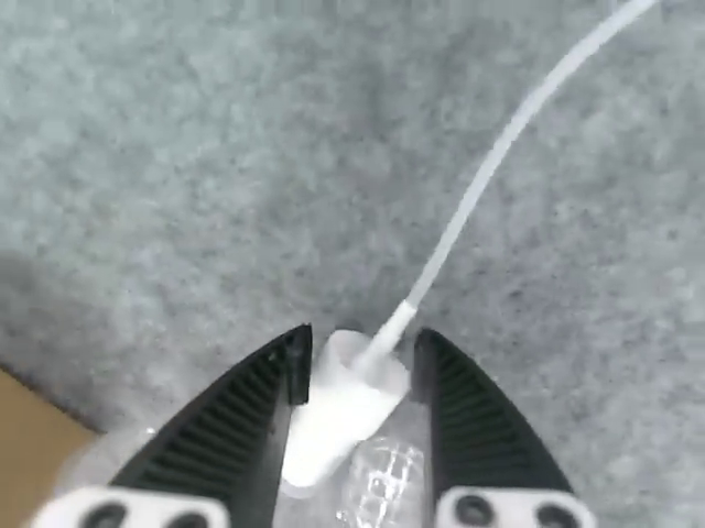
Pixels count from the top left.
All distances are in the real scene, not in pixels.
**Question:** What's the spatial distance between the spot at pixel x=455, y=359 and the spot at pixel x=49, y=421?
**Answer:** About 4.5in.

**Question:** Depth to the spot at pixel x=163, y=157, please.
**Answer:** About 4.9in.

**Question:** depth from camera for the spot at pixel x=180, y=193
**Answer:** About 5.0in.

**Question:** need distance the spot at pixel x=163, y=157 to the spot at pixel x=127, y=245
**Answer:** About 1.0in.

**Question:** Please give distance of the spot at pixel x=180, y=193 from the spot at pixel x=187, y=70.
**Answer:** About 1.2in.

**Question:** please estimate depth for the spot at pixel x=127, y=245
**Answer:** About 5.2in.

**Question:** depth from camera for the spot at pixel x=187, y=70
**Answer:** About 4.7in.

